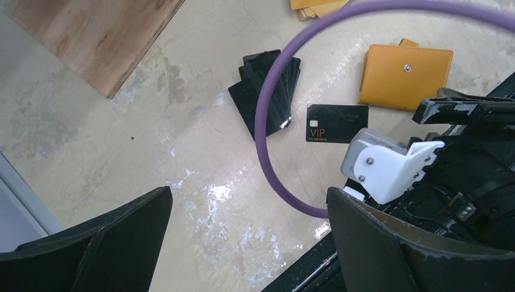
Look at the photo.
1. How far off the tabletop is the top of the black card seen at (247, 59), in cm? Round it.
~2 centimeters
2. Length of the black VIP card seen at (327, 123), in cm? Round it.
~8 centimeters
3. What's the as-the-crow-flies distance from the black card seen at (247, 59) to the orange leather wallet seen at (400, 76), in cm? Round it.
~20 centimeters
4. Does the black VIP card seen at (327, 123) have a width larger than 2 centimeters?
yes
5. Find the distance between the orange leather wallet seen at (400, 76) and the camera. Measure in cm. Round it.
~33 centimeters
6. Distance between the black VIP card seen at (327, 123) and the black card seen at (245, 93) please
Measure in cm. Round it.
~12 centimeters
